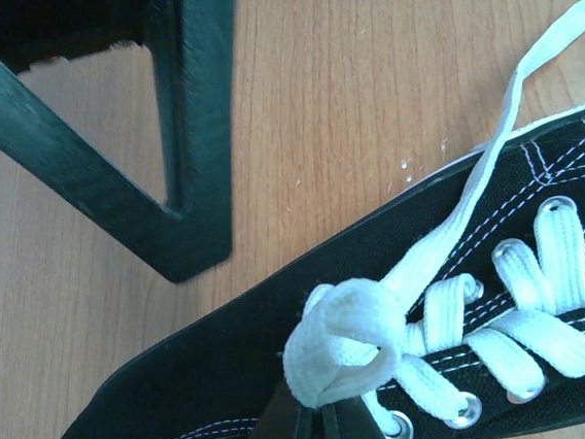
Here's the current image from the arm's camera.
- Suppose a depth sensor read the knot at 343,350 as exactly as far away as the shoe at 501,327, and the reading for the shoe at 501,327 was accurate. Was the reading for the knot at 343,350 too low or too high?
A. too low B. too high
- B
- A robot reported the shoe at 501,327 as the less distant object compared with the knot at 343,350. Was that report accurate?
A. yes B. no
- B
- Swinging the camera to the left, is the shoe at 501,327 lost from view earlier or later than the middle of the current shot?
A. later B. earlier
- B
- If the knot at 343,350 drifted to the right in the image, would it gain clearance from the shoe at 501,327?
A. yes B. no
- B
